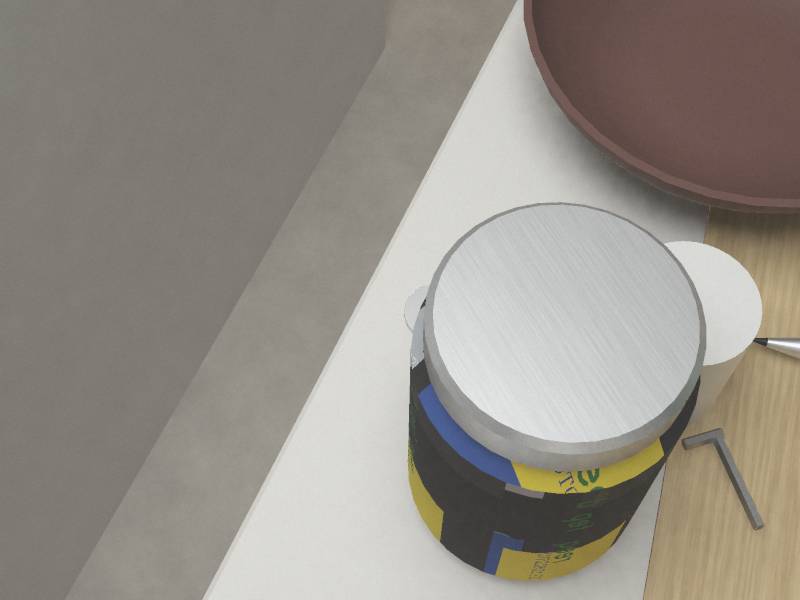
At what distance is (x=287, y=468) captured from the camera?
35.8 cm

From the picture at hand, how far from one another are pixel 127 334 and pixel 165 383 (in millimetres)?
158

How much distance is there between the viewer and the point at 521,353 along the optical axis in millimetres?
261

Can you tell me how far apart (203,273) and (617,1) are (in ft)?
2.880

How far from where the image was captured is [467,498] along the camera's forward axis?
0.291m

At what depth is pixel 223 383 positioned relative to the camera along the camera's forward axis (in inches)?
53.09

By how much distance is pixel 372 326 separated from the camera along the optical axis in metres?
0.381

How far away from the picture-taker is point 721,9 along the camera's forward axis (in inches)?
17.21

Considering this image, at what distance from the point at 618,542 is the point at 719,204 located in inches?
4.29

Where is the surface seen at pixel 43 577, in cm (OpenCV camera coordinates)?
(-35.5, 27.6, 115.5)

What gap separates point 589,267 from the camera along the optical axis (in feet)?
0.889

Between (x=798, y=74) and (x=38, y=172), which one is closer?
(x=798, y=74)

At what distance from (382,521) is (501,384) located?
10.9cm

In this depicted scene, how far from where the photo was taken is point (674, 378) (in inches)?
10.15

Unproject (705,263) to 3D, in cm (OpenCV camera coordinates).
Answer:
(8.8, -1.1, 33.5)

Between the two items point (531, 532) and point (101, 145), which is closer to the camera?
point (531, 532)

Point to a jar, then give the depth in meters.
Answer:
(548, 386), 0.257 meters

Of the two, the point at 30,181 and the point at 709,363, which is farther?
the point at 30,181
